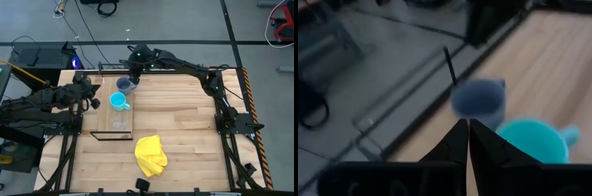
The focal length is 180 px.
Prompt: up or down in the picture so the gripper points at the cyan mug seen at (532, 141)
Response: down

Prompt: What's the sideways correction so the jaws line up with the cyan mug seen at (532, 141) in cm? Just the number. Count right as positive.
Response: 10.2

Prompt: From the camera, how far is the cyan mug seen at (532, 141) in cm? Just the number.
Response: 25.3

